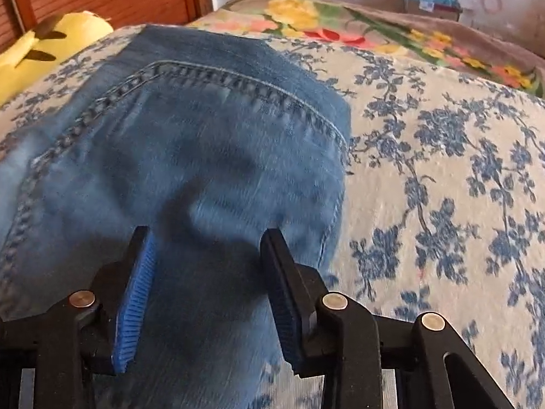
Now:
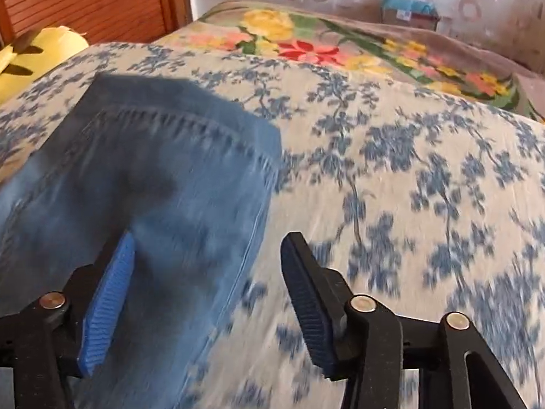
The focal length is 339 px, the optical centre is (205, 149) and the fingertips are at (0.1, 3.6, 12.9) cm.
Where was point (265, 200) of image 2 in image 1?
[342, 180]
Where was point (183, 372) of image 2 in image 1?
[258, 372]
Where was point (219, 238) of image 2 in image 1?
[296, 222]
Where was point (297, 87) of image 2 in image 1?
[344, 70]
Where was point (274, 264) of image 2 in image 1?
[345, 249]
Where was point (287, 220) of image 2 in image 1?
[351, 204]
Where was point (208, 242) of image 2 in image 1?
[283, 226]
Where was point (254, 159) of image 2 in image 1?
[330, 136]
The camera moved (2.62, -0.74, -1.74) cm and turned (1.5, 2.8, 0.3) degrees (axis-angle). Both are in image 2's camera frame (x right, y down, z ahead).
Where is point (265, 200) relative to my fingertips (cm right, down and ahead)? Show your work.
In image 1: (342, 180)
Lens distortion: too large to triangulate
Depth ≈ 16.6 cm
Right of the camera = (x − centre x) × depth / focal length = (265 − 205) × 16.6 / 339 = 2.9 cm
Down from the camera = (y − centre y) × depth / focal length = (200 − 149) × 16.6 / 339 = 2.5 cm
From the fingertips = (right, down, depth) − fingertips = (2.9, 2.5, 16.6) − (0.1, 3.6, 12.9) = (2.8, -1.1, 3.7) cm
Between the fingers? no
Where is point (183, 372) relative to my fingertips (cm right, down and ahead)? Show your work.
In image 1: (258, 372)
Lens distortion: too large to triangulate
Depth ≈ 11.6 cm
Right of the camera ≈ -0.9 cm
Down from the camera ≈ 9.1 cm
From the fingertips = (right, down, depth) − fingertips = (-0.9, 9.1, 11.6) − (0.1, 3.6, 12.9) = (-1.0, 5.5, -1.3) cm
Between the fingers? no
